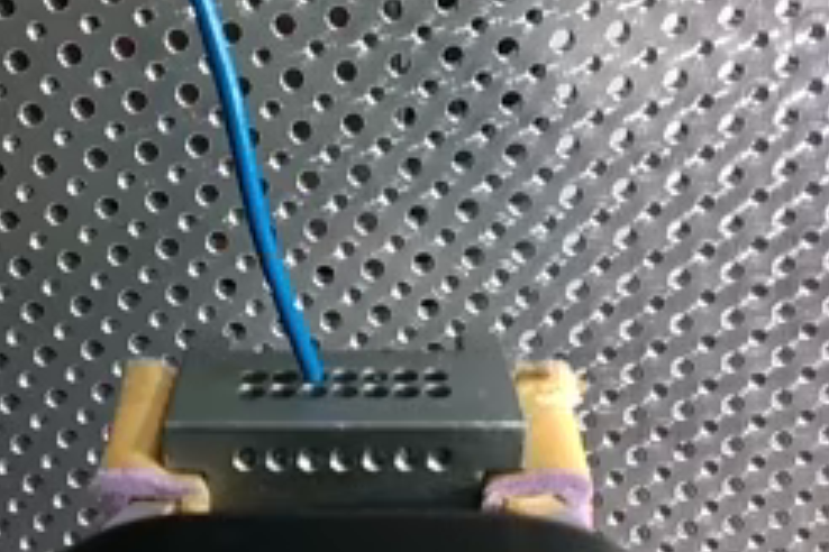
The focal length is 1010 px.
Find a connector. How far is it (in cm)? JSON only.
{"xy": [342, 405], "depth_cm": 11.4}
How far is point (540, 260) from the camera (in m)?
0.403
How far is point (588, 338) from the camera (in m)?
0.416
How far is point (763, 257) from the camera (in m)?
0.401
